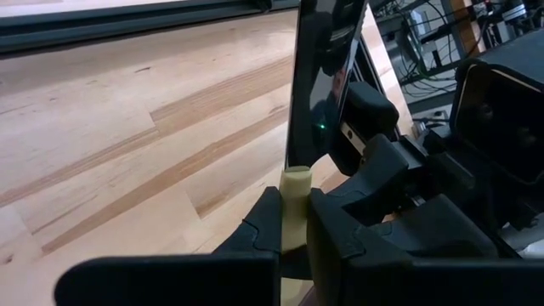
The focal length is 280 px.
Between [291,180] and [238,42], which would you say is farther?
[238,42]

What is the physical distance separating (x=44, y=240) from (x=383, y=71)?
0.566 metres

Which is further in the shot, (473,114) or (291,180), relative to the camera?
(473,114)

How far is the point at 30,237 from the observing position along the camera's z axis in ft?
0.634

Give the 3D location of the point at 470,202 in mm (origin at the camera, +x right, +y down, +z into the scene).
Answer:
(89, 21, 124)

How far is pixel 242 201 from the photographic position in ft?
1.005

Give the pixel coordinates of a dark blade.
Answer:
[327, 76]

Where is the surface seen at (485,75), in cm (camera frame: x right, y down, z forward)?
(8.6, -3.3, 11.1)

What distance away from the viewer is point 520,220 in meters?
0.119

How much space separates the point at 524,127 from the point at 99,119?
276 mm

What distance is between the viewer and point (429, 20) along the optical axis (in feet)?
8.042

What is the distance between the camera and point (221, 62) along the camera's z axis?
317 millimetres

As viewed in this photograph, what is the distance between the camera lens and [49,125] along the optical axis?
0.210m

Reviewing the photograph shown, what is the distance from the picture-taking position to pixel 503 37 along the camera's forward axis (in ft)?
4.015

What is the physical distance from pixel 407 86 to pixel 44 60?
8.232ft

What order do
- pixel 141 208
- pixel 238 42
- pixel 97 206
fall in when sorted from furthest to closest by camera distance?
pixel 238 42 → pixel 141 208 → pixel 97 206

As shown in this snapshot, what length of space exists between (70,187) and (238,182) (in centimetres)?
15.2

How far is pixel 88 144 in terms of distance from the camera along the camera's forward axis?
22.4cm
